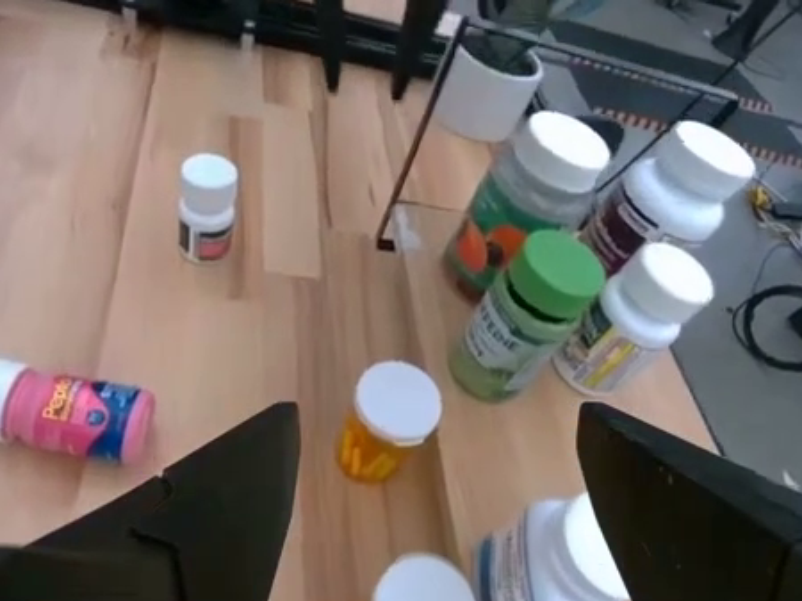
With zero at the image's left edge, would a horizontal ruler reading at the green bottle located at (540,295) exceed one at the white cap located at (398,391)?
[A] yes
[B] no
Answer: A
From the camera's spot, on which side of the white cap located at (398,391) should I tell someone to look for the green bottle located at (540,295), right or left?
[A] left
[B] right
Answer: B
